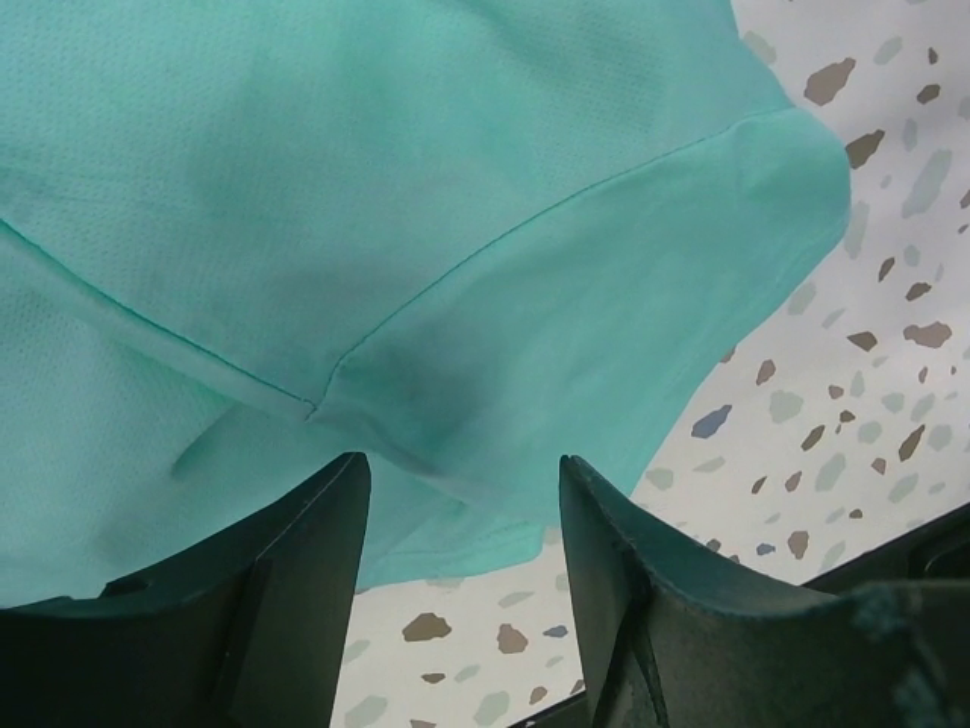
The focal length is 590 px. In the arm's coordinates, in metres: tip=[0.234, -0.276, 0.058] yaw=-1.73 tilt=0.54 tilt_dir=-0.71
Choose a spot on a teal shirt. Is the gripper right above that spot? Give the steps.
Teal shirt: at (379, 182)
Going straight down, the gripper lands at: (440, 424)
Gap right in the image ≈ -0.014 m
Gap up in the image ≈ 0.068 m
Image right, in the arm's axes = (cos(yaw), sin(yaw)) = (cos(-1.73), sin(-1.73)) = (-0.159, -0.987)
Image up, in the arm's axes = (-sin(yaw), cos(yaw)) = (0.987, -0.159)
Move = gap right × image right + gap up × image up = -0.014 × (-0.159, -0.987) + 0.068 × (0.987, -0.159) = (0.069, 0.003) m
Target = tip + move = (0.234, -0.276) + (0.069, 0.003) = (0.303, -0.273) m
Length of the move = √(0.069² + 0.003²) = 0.069 m
Lined up (within 0.02 m)? 0.069 ≥ 0.02, so no
